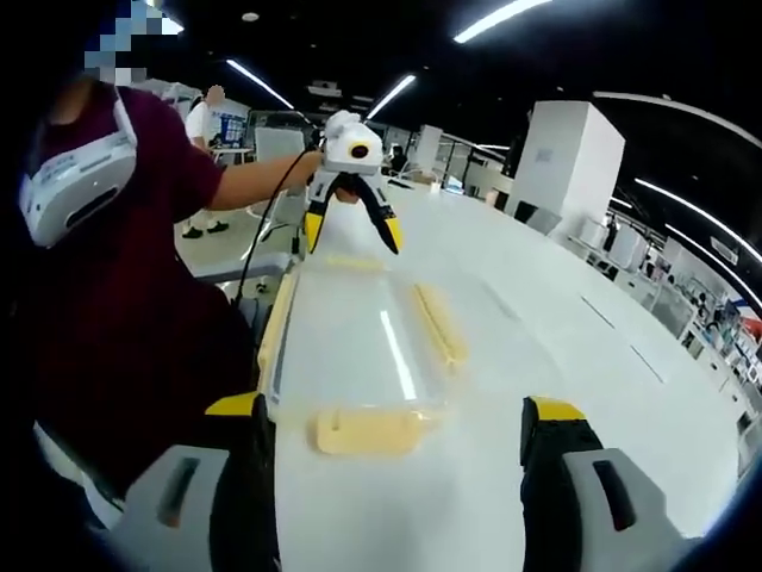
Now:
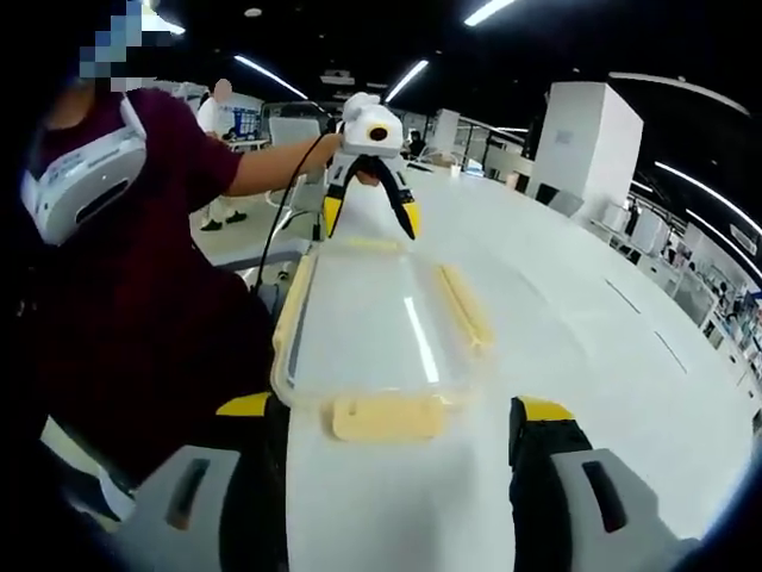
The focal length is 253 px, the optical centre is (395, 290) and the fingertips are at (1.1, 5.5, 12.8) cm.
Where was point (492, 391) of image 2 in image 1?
[466, 408]
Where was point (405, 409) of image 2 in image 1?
[384, 424]
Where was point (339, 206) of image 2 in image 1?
[320, 222]
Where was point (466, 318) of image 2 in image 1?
[440, 338]
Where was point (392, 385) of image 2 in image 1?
[370, 402]
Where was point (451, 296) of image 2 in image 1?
[426, 315]
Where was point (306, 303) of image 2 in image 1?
[289, 320]
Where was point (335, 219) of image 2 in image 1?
[316, 235]
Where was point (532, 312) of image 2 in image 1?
[507, 330]
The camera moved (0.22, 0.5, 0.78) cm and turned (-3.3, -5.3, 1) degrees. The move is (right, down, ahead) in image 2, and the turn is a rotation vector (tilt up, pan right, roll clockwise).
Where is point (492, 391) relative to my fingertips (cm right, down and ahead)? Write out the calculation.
Match in image 1: (466, 408)
Lens distortion: too large to triangulate
Depth by eye: about 15.8 cm
Right of the camera: about 6.8 cm
Down from the camera: about 7.1 cm
Offset = (right, down, depth) - fingertips = (6.8, 7.1, 15.8) - (1.1, 5.5, 12.8) = (5.7, 1.6, 3.0) cm
If I closed now, would that point be between the fingertips? no
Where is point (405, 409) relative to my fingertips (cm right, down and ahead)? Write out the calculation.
Match in image 1: (384, 424)
Lens distortion: small
Without the rotation = (384, 424) rotated by (3.3, 5.3, -1) degrees = (410, 406)
Shift in x = 410 - 405 = 5 px, too small to triangulate
Depth by eye: about 13.9 cm
Right of the camera: about 0.6 cm
Down from the camera: about 7.1 cm
Offset = (right, down, depth) - fingertips = (0.6, 7.1, 13.9) - (1.1, 5.5, 12.8) = (-0.5, 1.6, 1.1) cm
If I closed now, would that point be between the fingertips? maybe
